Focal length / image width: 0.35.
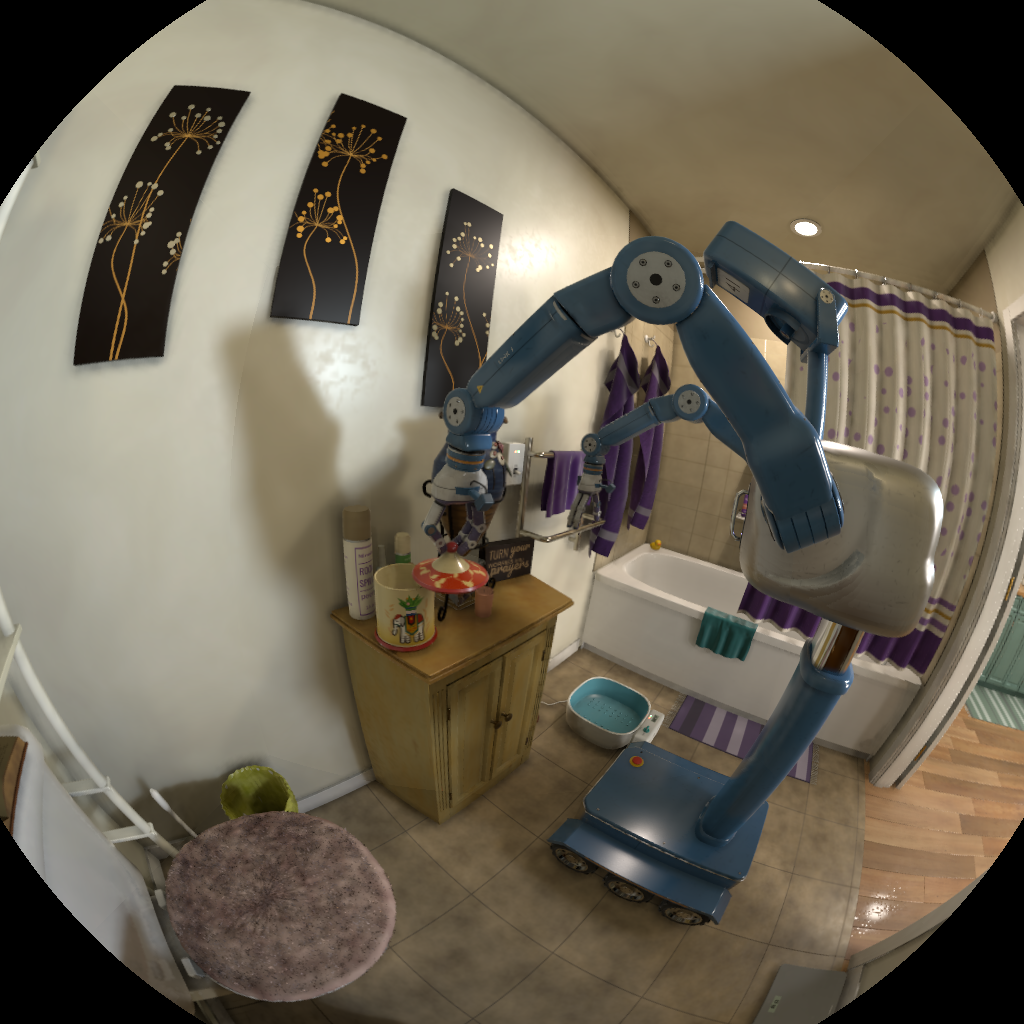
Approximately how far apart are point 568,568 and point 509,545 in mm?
657

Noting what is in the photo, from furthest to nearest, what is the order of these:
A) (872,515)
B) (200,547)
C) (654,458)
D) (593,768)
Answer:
1. (654,458)
2. (593,768)
3. (200,547)
4. (872,515)

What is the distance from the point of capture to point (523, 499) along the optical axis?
1.16 metres

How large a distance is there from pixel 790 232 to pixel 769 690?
2.24 m

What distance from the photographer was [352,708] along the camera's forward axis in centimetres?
87.5

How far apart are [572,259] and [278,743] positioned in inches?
72.88

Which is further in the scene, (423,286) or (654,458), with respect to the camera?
(654,458)

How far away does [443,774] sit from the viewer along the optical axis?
78.4 cm

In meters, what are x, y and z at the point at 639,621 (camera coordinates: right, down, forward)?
(0.642, 0.551, 1.676)

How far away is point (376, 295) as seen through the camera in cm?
66.1

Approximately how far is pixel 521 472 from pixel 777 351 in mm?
1803

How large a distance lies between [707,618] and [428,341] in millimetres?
1543

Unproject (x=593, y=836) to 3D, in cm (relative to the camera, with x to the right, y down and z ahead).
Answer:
(22.8, 90.7, 69.6)

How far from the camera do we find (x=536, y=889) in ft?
2.09

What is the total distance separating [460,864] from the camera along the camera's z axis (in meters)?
0.71

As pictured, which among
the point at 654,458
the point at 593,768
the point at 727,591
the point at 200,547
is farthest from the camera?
the point at 727,591

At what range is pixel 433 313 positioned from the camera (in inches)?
30.21

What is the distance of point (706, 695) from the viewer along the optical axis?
1.45 metres

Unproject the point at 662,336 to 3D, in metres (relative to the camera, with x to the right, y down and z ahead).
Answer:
(0.904, -1.055, 1.854)

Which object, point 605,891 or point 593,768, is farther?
point 593,768

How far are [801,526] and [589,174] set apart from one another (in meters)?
1.63

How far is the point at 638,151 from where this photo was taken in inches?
33.40

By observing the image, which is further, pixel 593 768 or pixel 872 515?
pixel 593 768
